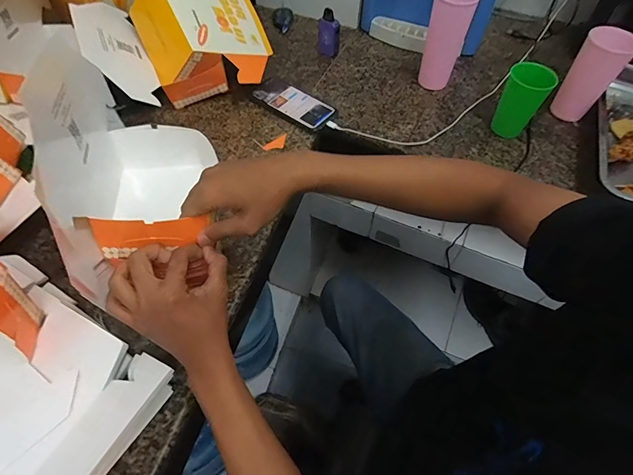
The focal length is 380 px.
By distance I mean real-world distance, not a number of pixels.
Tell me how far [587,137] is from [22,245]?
0.923m

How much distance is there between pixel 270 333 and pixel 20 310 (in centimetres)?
88.7

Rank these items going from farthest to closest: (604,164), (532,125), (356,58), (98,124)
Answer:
(356,58), (532,125), (604,164), (98,124)

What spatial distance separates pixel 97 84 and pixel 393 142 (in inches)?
18.08

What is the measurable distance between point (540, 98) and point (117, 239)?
659 millimetres

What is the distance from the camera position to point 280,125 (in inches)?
27.92

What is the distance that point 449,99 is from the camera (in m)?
0.759

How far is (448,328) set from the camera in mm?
1262

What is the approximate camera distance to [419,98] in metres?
0.760

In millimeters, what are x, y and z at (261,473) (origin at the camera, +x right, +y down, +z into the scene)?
(-51, 220, 354)

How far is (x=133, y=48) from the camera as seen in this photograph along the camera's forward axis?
2.266 ft

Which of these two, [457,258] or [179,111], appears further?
[457,258]

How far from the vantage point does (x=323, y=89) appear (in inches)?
30.26

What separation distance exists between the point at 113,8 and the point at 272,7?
0.365m

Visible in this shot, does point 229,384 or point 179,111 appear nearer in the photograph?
point 229,384

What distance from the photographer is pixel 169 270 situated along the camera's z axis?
38.5 cm

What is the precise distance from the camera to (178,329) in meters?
0.378

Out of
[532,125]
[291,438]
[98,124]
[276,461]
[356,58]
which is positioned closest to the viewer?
[276,461]

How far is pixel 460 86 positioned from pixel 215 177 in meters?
0.609

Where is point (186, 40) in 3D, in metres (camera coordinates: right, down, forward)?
(-0.219, -0.331, 0.644)

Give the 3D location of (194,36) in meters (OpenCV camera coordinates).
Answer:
(-0.207, -0.340, 0.648)

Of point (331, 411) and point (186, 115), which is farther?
point (331, 411)

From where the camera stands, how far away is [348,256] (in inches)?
51.80
